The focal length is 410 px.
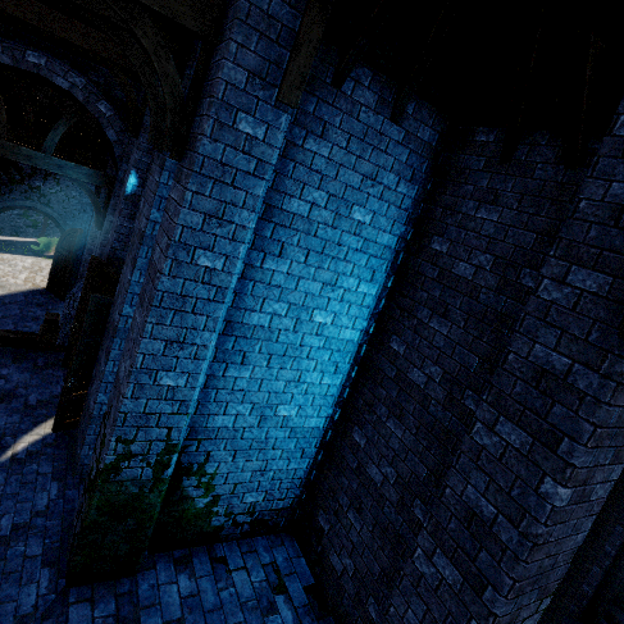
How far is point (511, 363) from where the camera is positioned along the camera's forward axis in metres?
3.83

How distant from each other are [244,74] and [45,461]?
6760 millimetres

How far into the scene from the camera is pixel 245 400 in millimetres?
5913

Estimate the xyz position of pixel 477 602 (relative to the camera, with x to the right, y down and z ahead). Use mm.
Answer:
(1524, 2637, 3806)

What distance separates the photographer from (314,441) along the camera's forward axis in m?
6.83

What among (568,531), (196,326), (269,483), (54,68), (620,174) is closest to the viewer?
(620,174)

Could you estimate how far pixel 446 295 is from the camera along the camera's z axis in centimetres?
527

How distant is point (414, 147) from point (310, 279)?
2337 mm

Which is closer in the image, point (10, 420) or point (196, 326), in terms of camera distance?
point (196, 326)

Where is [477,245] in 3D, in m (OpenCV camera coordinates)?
(2.10, -0.85, 4.97)

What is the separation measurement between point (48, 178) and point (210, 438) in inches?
720

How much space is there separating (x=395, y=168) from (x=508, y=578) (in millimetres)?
4721

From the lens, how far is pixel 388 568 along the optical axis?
5418mm

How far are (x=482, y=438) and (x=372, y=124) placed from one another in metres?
3.91

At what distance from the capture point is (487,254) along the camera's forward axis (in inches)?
190

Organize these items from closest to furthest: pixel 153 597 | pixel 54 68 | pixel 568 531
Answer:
pixel 568 531, pixel 153 597, pixel 54 68

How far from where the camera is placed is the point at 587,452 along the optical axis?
3.23 m

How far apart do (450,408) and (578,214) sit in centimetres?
263

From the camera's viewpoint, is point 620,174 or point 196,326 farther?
point 196,326

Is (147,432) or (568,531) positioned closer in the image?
(568,531)

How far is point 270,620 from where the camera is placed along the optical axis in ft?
19.3

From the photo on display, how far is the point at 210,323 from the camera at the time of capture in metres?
4.91

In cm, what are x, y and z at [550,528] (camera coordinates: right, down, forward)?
(204, 183, 345)
